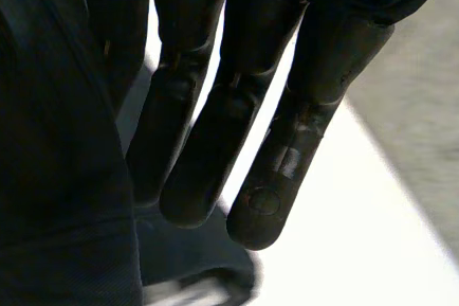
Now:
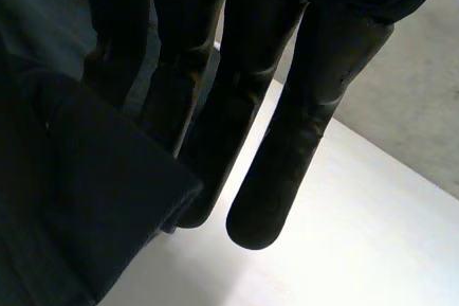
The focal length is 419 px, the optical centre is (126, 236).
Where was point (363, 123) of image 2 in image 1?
out of view
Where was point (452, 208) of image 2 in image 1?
out of view
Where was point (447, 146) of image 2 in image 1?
out of view
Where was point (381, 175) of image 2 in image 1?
out of view
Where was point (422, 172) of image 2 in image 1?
out of view
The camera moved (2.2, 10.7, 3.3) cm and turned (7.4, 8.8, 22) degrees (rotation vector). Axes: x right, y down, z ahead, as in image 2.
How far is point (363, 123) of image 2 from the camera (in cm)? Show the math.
In image 1: out of view, so can't triangulate
Depth by eye ≈ 60.3 cm
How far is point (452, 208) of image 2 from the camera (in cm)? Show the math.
In image 1: out of view, so can't triangulate
Depth by eye ≈ 55.7 cm
